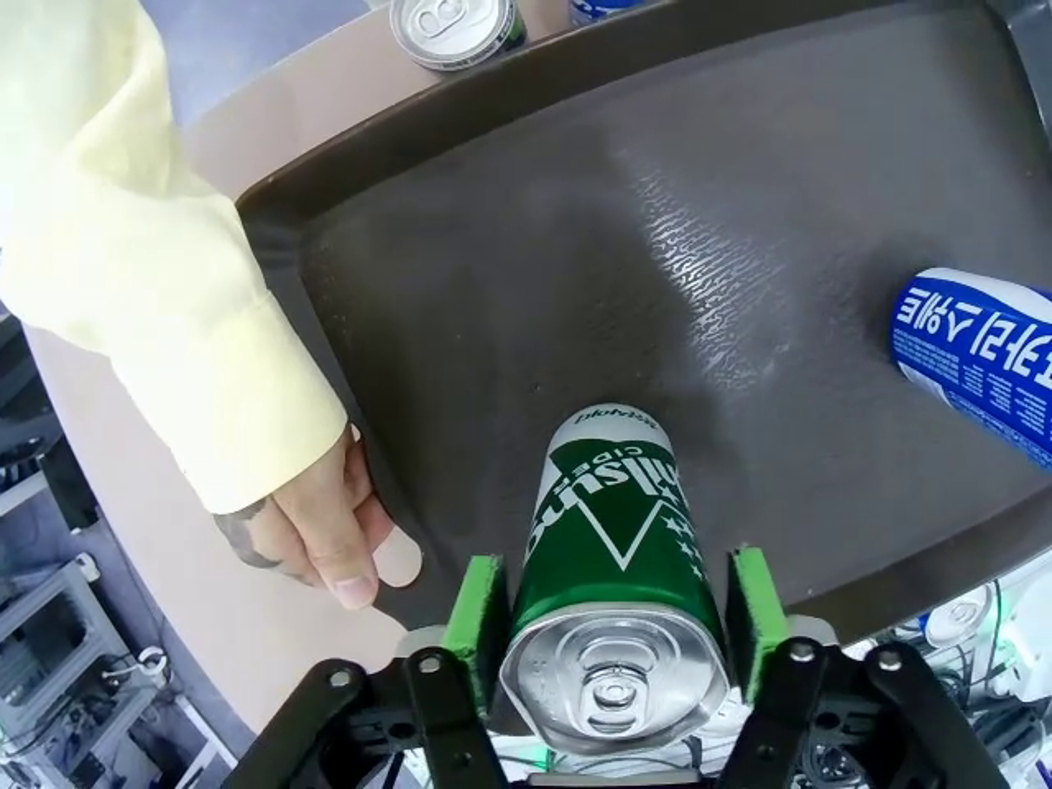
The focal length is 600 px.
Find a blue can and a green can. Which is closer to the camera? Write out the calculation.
Blue can: at (970, 332), depth ≈ 15.5 cm
Green can: at (612, 669), depth ≈ 10.8 cm
Comparison: 10.8 < 15.5
Closer: green can
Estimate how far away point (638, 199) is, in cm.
21.4
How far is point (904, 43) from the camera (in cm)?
18.1
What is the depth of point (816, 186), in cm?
20.4
